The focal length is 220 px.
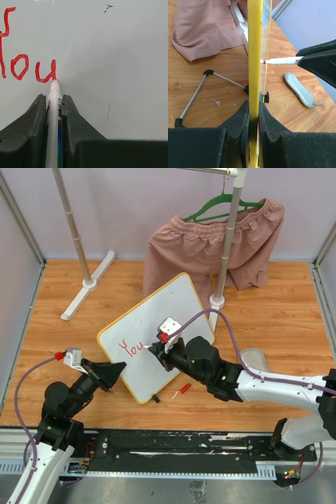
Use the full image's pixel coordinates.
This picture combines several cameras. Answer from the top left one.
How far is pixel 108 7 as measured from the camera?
16.4 cm

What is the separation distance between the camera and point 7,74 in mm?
188

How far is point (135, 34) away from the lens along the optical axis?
17.3cm

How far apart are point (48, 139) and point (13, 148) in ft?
0.178

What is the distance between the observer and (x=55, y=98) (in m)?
0.149

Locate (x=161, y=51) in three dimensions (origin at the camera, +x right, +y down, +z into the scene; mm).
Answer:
(61, -26, 179)

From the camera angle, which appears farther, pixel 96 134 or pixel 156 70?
pixel 156 70

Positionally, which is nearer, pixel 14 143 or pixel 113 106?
pixel 14 143

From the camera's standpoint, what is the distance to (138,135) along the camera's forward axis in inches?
8.42

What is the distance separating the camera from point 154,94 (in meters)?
0.195

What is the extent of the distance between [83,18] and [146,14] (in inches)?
1.83

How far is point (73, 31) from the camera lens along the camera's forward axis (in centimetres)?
17.2

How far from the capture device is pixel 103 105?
0.657 feet

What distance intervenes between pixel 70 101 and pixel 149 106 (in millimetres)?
95

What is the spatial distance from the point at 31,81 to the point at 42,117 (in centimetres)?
9.0

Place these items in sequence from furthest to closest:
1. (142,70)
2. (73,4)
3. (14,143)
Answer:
1. (142,70)
2. (73,4)
3. (14,143)

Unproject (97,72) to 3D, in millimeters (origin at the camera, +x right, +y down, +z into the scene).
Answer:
(11, -10, 187)
